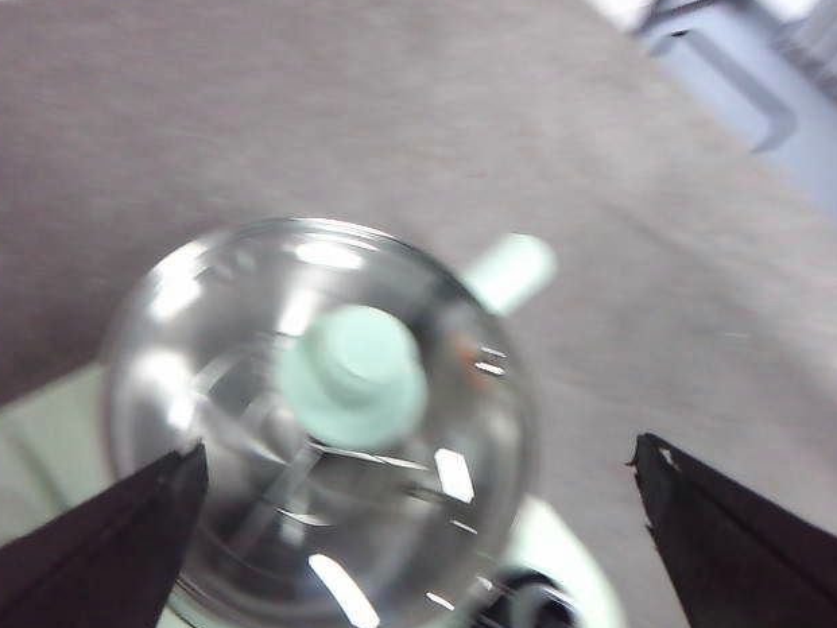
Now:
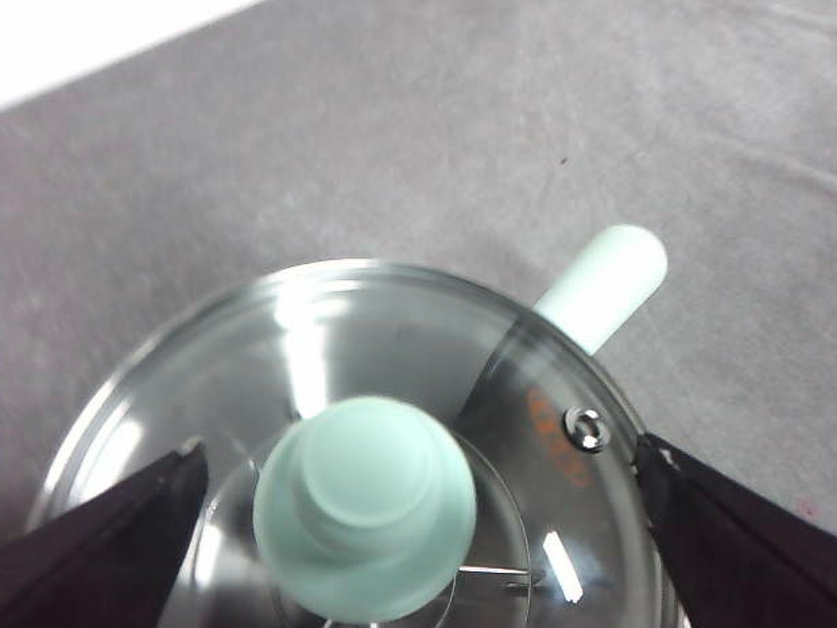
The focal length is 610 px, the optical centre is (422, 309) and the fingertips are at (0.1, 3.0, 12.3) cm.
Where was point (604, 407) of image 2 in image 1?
[507, 352]
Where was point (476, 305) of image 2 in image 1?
[421, 270]
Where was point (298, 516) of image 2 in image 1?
[317, 377]
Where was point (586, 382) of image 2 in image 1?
[494, 334]
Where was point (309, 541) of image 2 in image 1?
[319, 395]
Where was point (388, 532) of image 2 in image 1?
[382, 389]
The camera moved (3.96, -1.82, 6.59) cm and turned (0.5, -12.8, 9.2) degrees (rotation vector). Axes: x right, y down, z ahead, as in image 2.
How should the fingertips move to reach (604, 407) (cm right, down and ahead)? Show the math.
Match in image 1: (507, 352)
Lens distortion: small
Corrected for the turn = (507, 352) rotated by (-0.5, 12.8, -9.2) degrees = (659, 334)
Parallax in y = 334 - 407 = -73 px
Pixels from centre = 334 - 309 = 25 px
Depth = (focal length · move down - pixels from centre · move ahead) / parallax = (610 · (-1.82) - 25 · 6.59) / (-73) = (-1110.2 - 164.75) / (-73) = -1274.95 / (-73) = 17.5 cm
Right of the camera = (x - centre x) · depth / focal length = (604 - 422) · 17.5 / 610 = 5.2 cm
Down from the camera = (y - centre y) · depth / focal length = (407 - 309) · 17.5 / 610 = 2.8 cm
Offset = (right, down, depth) - fingertips = (5.2, 2.8, 17.5) - (0.1, 3.0, 12.3) = (5.1, -0.2, 5.2) cm
Between the fingers? no
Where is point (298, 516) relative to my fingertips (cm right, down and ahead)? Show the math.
Match in image 1: (317, 377)
Lens distortion: small
Corrected for the turn = (317, 377) rotated by (-0.5, 12.8, -9.2) degrees = (466, 386)
Parallax in x = 466 - 298 = 168 px
Pixels from centre = 466 - 422 = 44 px
Depth = (focal length · move right - pixels from centre · move ahead) / parallax = (610 · 3.96 - 44 · 6.59) / 168 = (2415.6 - 289.96) / 168 = 2125.64 / 168 = 12.7 cm
Right of the camera = (x - centre x) · depth / focal length = (298 - 422) · 12.7 / 610 = -2.6 cm
Down from the camera = (y - centre y) · depth / focal length = (516 - 309) · 12.7 / 610 = 4.3 cm
Offset = (right, down, depth) - fingertips = (-2.6, 4.3, 12.7) - (0.1, 3.0, 12.3) = (-2.7, 1.3, 0.4) cm
Between the fingers? maybe
